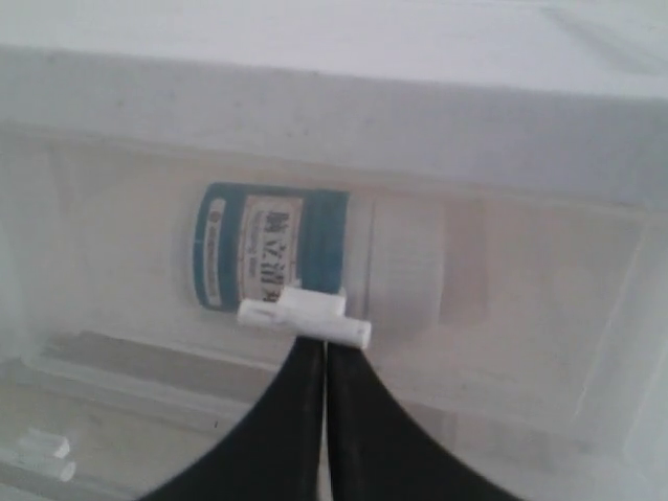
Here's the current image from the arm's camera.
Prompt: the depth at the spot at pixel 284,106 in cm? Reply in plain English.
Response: Looks like 9.6 cm.

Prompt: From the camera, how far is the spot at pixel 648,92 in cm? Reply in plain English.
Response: 8.1 cm, roughly.

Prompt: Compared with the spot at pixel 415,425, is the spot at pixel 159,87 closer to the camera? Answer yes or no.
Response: No

